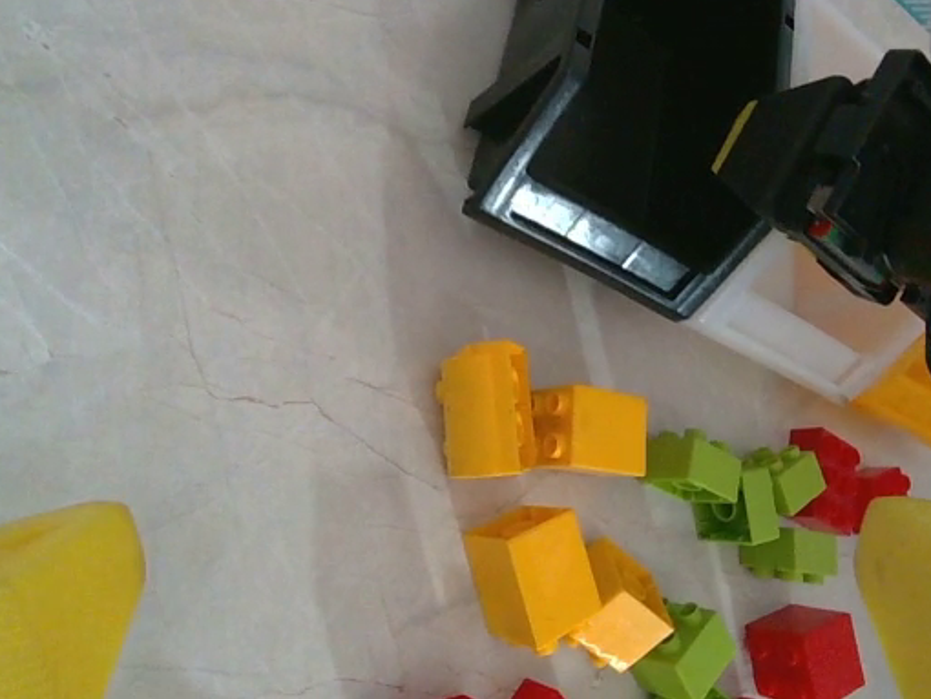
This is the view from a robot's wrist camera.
> Let me know the length of the green lego located at 804,555. Use cm.
I'd say 4.4 cm.
> Does the yellow lego located at 528,555 measure less than 9 cm from side to side?
yes
> Teleop here, how wide is the green lego located at 804,555 so I can set the jaws, in cm?
It's about 2.5 cm across.
> How far is the yellow lego located at 528,555 from me, looking through this camera, in cm?
About 24.9 cm from the camera.
> Who is nearer to the camera, the red lego located at 804,648 or the black bin?
Closer: the red lego
> Depth to the green lego located at 804,555, please. Use cm.
32.6 cm, roughly.
